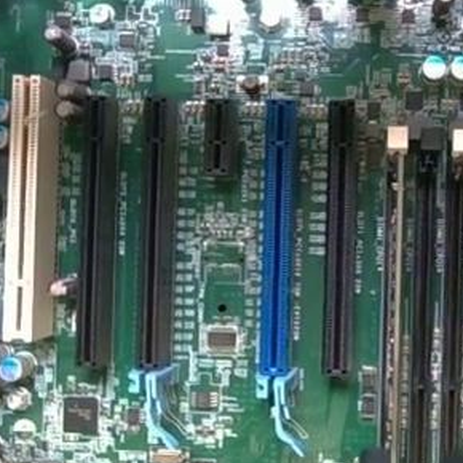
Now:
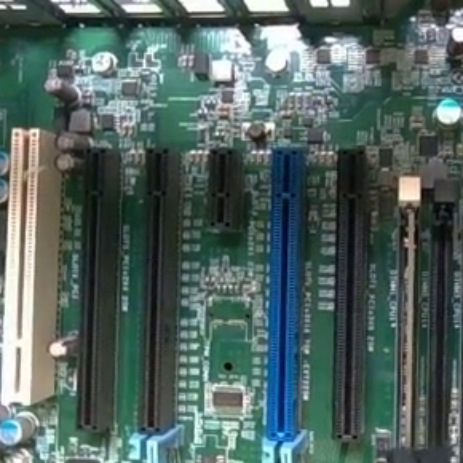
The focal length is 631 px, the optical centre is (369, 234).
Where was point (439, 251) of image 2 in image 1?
[424, 199]
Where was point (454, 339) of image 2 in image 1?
[436, 282]
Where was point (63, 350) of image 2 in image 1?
[63, 290]
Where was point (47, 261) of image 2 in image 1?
[47, 204]
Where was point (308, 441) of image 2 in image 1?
[299, 378]
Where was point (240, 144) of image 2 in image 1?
[235, 96]
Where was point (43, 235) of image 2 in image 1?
[44, 179]
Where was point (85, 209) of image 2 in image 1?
[84, 155]
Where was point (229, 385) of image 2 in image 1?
[222, 326]
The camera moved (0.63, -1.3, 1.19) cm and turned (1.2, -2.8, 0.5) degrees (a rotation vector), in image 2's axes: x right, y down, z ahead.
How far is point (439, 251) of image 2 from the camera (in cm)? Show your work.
In image 1: (424, 199)
Lens distortion: small
Corrected for the turn = (424, 199) rotated by (-1.2, 2.8, -0.5) degrees = (455, 211)
Shift in y = 211 - 251 = -40 px
Pixels from centre = 211 - 234 = -23 px
Depth = (focal length * move down - pixels from centre * move ahead) / shift = (631 * (-1.3) - (-23) * 1.19) / (-40) = (-820.3 - (-27.37)) / (-40) = -792.93 / (-40) = 19.8 cm
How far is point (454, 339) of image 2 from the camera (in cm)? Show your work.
In image 1: (436, 282)
Lens distortion: small
Corrected for the turn = (436, 282) rotated by (-1.2, 2.8, -0.5) degrees = (468, 295)
Shift in y = 295 - 339 = -44 px
Pixels from centre = 295 - 234 = 61 px
Depth = (focal length * move down - pixels from centre * move ahead) / shift = (631 * (-1.3) - 61 * 1.19) / (-44) = (-820.3 - 72.59) / (-44) = -892.89 / (-44) = 20.3 cm
